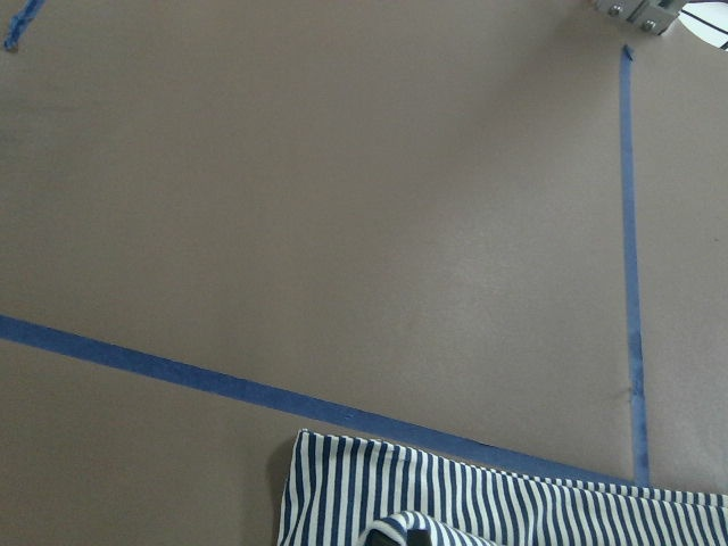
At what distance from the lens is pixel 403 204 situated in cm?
31.8

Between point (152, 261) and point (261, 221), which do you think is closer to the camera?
point (152, 261)

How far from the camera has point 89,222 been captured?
265mm

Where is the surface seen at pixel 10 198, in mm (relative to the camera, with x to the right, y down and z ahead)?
(-174, -38, 259)

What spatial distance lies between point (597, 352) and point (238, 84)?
0.881 ft

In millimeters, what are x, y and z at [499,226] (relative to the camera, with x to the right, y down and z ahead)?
(84, -31, 330)

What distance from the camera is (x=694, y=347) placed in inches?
13.17

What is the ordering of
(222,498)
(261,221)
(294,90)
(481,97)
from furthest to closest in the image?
(481,97)
(294,90)
(261,221)
(222,498)

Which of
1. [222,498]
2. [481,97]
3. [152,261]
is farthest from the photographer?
[481,97]

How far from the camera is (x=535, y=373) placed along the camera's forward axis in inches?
11.70

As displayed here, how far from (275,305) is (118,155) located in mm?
117

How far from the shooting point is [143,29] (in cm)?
31.8

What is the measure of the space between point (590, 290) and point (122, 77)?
30.6cm

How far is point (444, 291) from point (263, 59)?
185mm

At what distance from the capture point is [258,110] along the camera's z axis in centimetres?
31.7

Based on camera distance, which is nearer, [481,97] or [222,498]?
[222,498]

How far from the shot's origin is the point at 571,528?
10.33 inches

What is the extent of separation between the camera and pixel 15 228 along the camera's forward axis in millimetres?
255

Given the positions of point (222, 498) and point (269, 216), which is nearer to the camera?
point (222, 498)

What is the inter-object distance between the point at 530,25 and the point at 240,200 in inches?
11.09

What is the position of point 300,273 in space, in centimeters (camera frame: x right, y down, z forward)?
(-3.4, -0.1, 28.3)

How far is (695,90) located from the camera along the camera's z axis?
440 mm

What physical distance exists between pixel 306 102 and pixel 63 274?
170 mm
